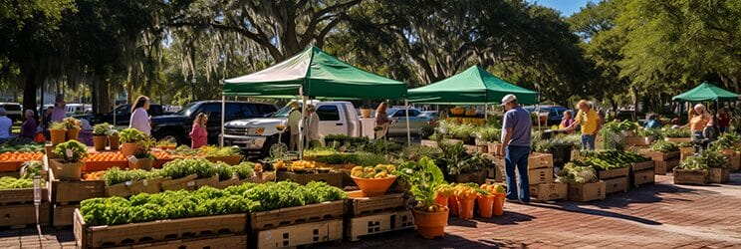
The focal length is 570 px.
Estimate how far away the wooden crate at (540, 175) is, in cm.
903.9
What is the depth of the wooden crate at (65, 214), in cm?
636.7
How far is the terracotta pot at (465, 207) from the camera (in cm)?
742.6
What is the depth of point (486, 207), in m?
7.500
